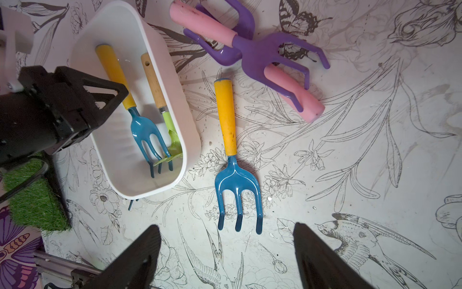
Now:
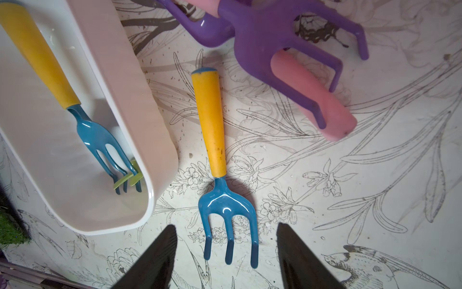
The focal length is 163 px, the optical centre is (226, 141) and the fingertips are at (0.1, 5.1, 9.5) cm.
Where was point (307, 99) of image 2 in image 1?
[287, 91]
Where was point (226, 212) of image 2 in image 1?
[236, 188]
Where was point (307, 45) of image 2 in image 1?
[288, 60]
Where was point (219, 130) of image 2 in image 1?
[232, 119]
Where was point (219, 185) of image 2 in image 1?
[231, 164]
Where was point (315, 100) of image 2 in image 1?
[292, 91]
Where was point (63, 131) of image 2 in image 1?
[119, 127]
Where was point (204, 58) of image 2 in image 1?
[222, 73]
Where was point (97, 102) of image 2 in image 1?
[145, 107]
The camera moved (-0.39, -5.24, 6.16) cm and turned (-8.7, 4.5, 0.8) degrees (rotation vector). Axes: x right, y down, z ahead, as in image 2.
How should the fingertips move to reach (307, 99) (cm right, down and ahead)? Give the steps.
Same point in image 1: (287, 91)
Lens distortion: small
With the camera's turn undone = (287, 91) rotated by (8.7, -4.5, -0.8) degrees = (275, 63)
Parallax in y = 63 - 99 = -36 px
Pixels from centre = 63 - 141 = -78 px
Depth = (focal length * move down - pixels from centre * move ahead) / parallax = (163 * (-5.24) - (-78) * 6.16) / (-36) = (-854.12 - (-480.48)) / (-36) = -373.64 / (-36) = 10.4 cm
Right of the camera ≈ 5.2 cm
Down from the camera ≈ -2.5 cm
From the fingertips = (right, down, depth) - fingertips = (5.2, -2.5, 10.4) - (0.1, 5.1, 9.5) = (5.1, -7.6, 0.9) cm
Is that point where the fingertips would close? no
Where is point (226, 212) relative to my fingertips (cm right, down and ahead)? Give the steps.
Same point in image 1: (236, 188)
Lens distortion: small
With the camera's turn undone = (236, 188) rotated by (8.7, -4.5, -0.8) degrees = (224, 162)
Parallax in y = 162 - 212 = -50 px
Pixels from centre = 162 - 141 = 21 px
Depth = (focal length * move down - pixels from centre * move ahead) / parallax = (163 * (-5.24) - 21 * 6.16) / (-50) = (-854.12 - 129.36) / (-50) = -983.48 / (-50) = 19.7 cm
Right of the camera ≈ -0.1 cm
Down from the camera ≈ 8.0 cm
From the fingertips = (right, down, depth) - fingertips = (-0.1, 8.0, 19.7) - (0.1, 5.1, 9.5) = (-0.2, 2.9, 10.2) cm
Is that point where the fingertips would close? no
